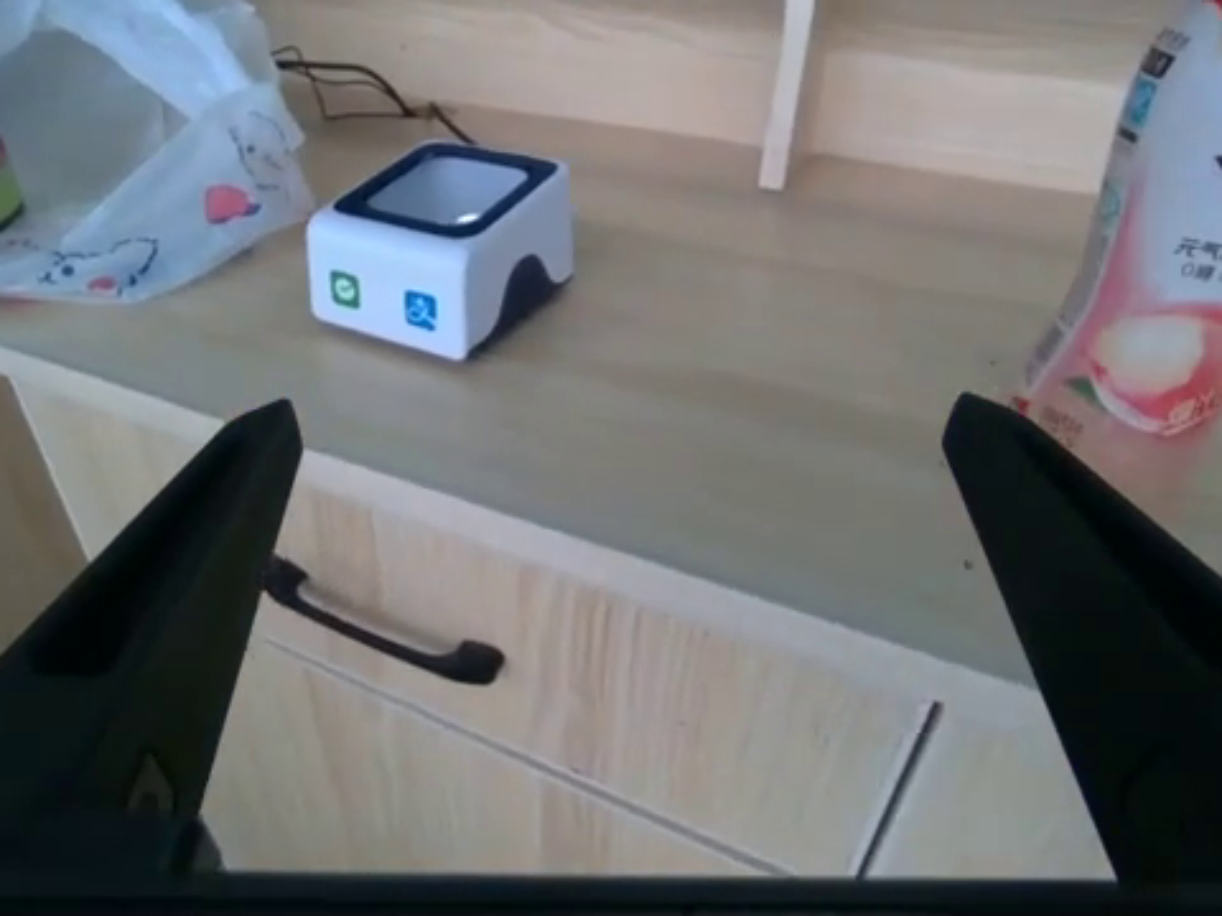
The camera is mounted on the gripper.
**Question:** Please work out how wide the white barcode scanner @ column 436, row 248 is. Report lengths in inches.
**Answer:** 5.3 inches.

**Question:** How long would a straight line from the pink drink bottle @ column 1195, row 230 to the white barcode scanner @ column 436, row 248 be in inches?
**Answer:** 11.0 inches.

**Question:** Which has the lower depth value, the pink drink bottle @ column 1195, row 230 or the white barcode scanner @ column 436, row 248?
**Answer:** The pink drink bottle.

